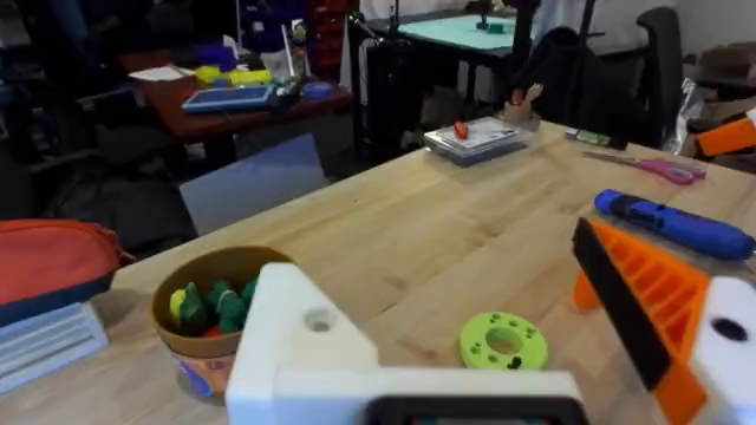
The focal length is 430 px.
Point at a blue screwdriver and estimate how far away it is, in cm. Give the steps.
Pixel: (673, 224)
Opposite edges: (670, 241), (679, 209)
Span in pixels = √((679 - 670)² + (241 - 209)²) = 33 px
Real span ≈ 4.6 cm
Depth = focal length · real span / span in pixels = 430 · 4.6 / 33 = 59.9 cm
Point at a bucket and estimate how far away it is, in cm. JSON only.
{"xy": [213, 313], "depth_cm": 43.4}
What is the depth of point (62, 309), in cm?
45.6
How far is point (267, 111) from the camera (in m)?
1.535
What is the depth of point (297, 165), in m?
1.783
